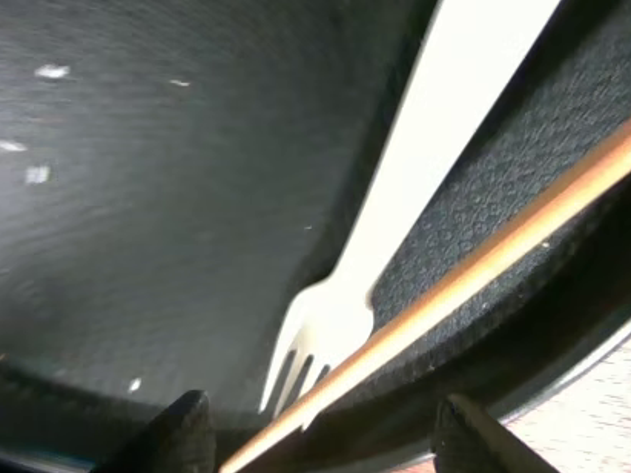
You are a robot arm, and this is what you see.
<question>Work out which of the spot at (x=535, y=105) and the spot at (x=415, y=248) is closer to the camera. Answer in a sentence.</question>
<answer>Out of the spot at (x=535, y=105) and the spot at (x=415, y=248), closest to the camera is the spot at (x=535, y=105).</answer>
